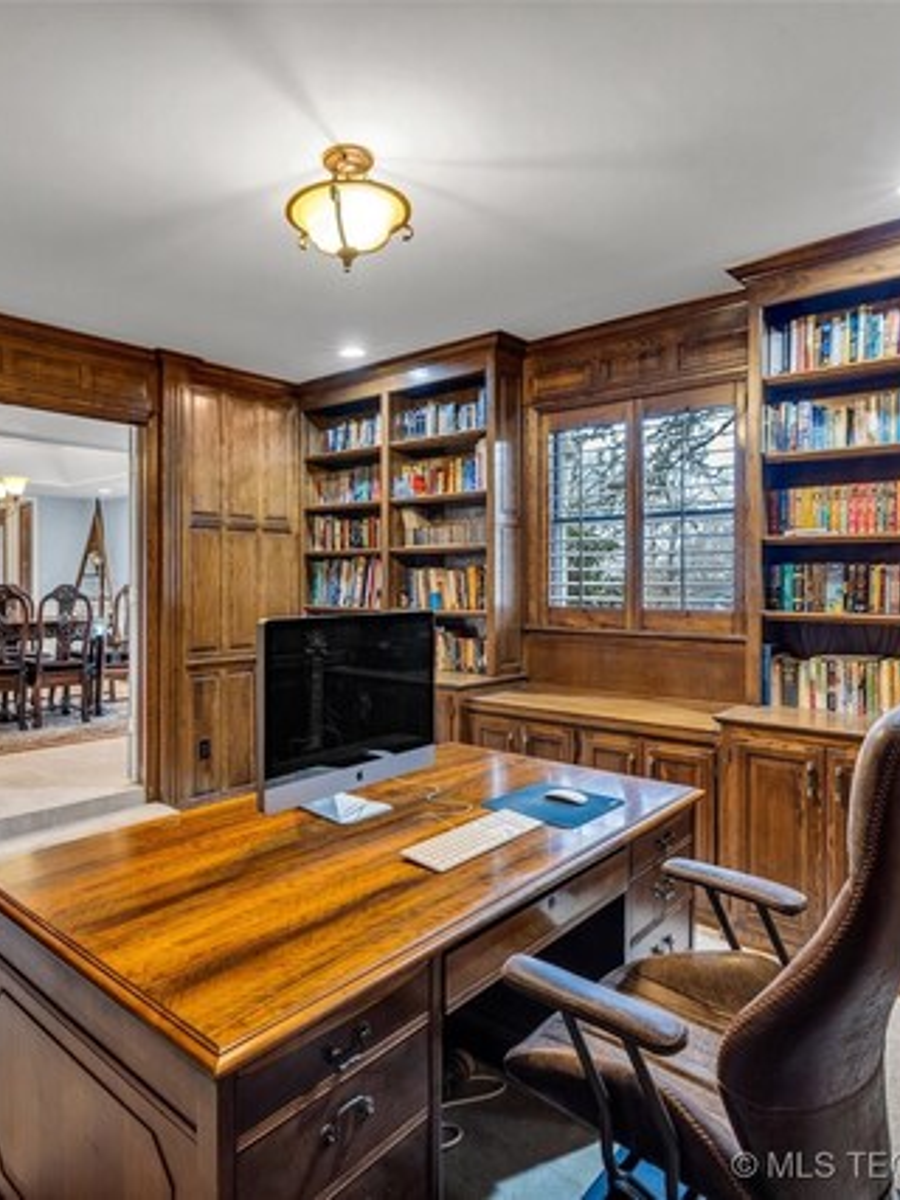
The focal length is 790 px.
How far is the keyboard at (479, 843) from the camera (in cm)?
179.0
